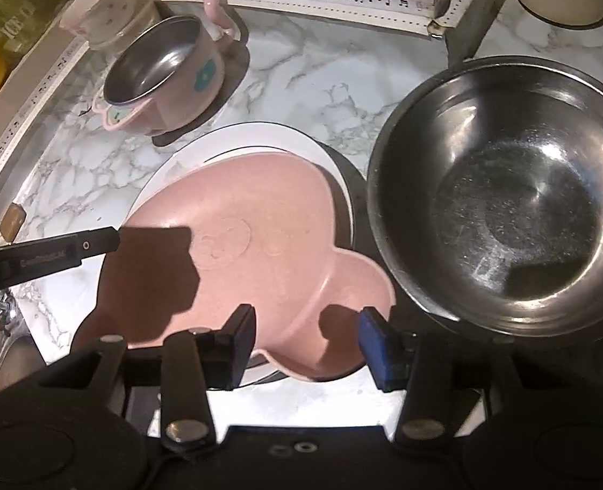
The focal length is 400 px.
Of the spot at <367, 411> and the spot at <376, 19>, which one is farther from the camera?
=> the spot at <376, 19>
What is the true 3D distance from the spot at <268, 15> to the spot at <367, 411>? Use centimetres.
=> 36.3 cm
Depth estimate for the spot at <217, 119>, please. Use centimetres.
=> 38.0 cm
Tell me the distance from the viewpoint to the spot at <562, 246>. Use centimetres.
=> 22.3 cm
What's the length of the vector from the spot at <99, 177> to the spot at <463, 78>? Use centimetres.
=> 39.4 cm
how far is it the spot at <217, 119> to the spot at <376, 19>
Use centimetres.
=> 18.4 cm
